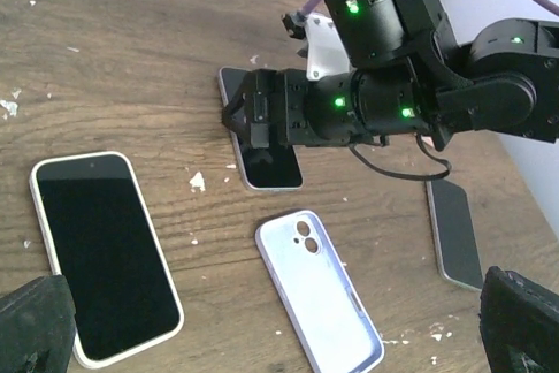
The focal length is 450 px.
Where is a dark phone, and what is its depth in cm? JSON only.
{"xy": [459, 265], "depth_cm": 53.7}
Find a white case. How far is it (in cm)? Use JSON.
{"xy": [89, 363], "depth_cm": 28.0}
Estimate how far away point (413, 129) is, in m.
0.328
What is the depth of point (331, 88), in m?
0.370
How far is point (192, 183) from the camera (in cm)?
40.6
